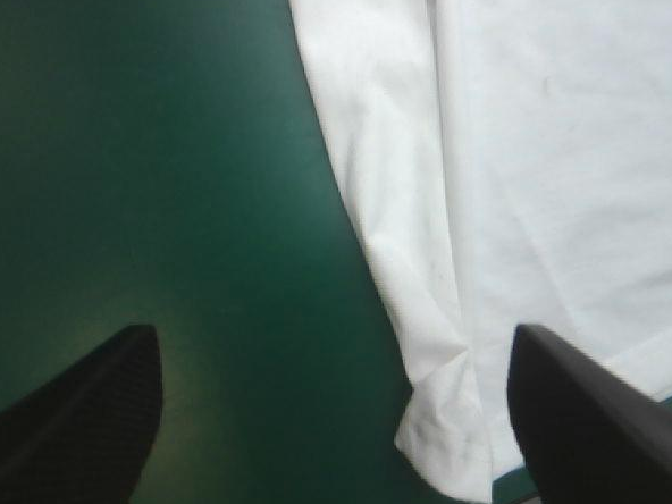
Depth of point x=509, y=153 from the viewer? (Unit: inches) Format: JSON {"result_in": 9.7}
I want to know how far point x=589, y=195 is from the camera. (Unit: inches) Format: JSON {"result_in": 9.7}
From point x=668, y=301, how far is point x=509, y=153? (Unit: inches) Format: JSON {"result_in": 3.6}
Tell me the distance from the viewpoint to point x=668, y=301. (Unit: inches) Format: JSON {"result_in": 9.7}
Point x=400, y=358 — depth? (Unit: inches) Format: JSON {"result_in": 9.8}
